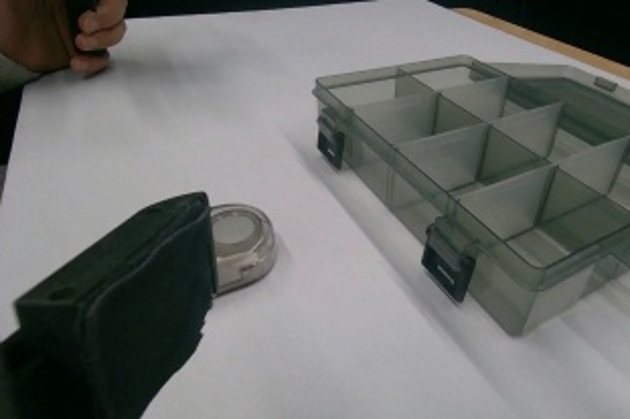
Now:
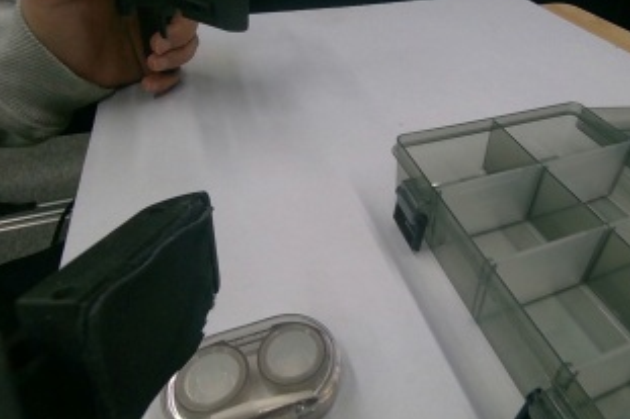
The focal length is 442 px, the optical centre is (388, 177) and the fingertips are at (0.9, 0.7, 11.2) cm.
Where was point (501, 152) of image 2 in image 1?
[406, 90]
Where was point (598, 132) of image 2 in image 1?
[486, 76]
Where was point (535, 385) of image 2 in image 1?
[432, 221]
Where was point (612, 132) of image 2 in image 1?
[496, 74]
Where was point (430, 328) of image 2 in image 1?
[352, 218]
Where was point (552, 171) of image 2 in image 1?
[445, 95]
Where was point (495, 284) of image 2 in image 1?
[398, 161]
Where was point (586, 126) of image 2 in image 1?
[477, 74]
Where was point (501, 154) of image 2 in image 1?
[406, 92]
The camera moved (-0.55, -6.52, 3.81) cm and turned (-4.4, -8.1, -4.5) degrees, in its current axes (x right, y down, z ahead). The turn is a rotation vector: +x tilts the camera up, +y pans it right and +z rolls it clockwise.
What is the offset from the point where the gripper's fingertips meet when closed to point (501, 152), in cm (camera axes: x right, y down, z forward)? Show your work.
Match in image 1: (406, 90)
Lens distortion: small
With the camera's turn undone = (406, 90) rotated by (4.4, 8.1, 4.5) degrees = (479, 57)
Parallax in y = 57 - 152 = -95 px
Pixels from centre = 57 - 177 = -120 px
Depth = (focal length * move down - pixels from centre * move ahead) / parallax = (442 * (-6.52) - (-120) * 3.81) / (-95) = (-2881.84 - (-457.2)) / (-95) = -2424.64 / (-95) = 25.5 cm
Right of the camera = (x - centre x) * depth / focal length = (501 - 388) * 25.5 / 442 = 6.5 cm
Down from the camera = (y - centre y) * depth / focal length = (152 - 177) * 25.5 / 442 = -1.4 cm
From the fingertips = (right, down, depth) - fingertips = (6.5, -1.4, 25.5) - (0.9, 0.7, 11.2) = (5.6, -2.1, 14.3) cm
If I closed now, would that point be between the fingertips? no
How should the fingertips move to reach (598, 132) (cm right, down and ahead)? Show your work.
Match in image 1: (486, 76)
Lens distortion: small
With the camera's turn undone = (486, 76) rotated by (4.4, 8.1, 4.5) degrees = (567, 45)
Parallax in y = 45 - 132 = -87 px
Pixels from centre = 45 - 177 = -132 px
Depth = (focal length * move down - pixels from centre * move ahead) / parallax = (442 * (-6.52) - (-132) * 3.81) / (-87) = (-2881.84 - (-502.92)) / (-87) = -2378.92 / (-87) = 27.3 cm
Right of the camera = (x - centre x) * depth / focal length = (598 - 388) * 27.3 / 442 = 13.0 cm
Down from the camera = (y - centre y) * depth / focal length = (132 - 177) * 27.3 / 442 = -2.8 cm
From the fingertips = (right, down, depth) - fingertips = (13.0, -2.8, 27.3) - (0.9, 0.7, 11.2) = (12.1, -3.5, 16.1) cm
If I closed now, would that point be between the fingertips? no
